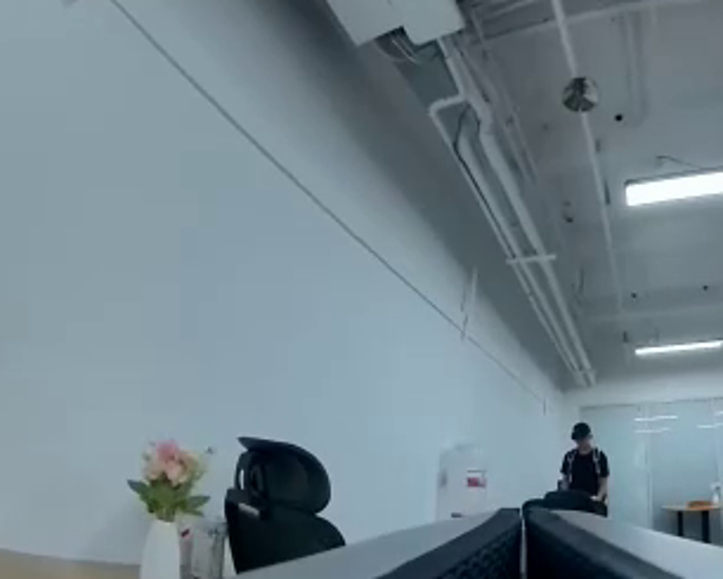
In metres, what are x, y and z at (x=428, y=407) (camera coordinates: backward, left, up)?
(-1.995, -0.360, -0.685)

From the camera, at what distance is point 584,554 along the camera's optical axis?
5.9 cm

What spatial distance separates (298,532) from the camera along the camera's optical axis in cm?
72.4

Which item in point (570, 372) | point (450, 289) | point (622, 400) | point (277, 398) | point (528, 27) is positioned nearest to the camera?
point (277, 398)

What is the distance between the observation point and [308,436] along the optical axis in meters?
1.363

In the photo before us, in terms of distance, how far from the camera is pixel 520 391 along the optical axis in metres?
3.229

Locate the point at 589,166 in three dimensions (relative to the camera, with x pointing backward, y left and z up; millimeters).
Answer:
(-2438, -1750, 1081)

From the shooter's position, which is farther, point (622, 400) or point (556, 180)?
point (622, 400)

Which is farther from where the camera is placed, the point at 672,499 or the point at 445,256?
the point at 672,499

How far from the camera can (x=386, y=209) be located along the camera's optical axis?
2007mm

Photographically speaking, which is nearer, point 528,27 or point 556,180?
point 528,27

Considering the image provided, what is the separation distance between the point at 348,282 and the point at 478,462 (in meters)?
1.247

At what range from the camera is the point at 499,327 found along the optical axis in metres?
3.036

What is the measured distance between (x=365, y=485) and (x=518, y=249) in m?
1.871

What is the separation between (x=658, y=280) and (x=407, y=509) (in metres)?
4.122

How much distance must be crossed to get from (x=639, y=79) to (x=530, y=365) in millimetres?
3042

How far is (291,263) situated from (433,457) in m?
1.321

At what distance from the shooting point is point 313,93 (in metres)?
1.675

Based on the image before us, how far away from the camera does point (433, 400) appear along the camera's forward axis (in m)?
2.040

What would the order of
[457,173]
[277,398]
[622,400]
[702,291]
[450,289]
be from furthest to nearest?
[622,400] > [702,291] > [457,173] > [450,289] > [277,398]

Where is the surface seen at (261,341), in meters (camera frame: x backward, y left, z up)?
(-1.308, 0.351, -0.173)

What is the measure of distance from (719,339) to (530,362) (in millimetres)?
2734

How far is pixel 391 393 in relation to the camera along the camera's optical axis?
1770 millimetres
